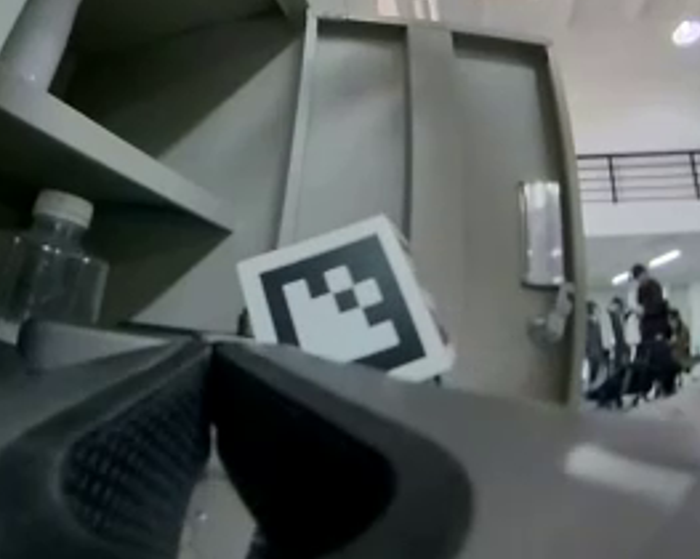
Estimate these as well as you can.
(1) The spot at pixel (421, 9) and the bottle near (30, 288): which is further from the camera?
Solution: The spot at pixel (421, 9)
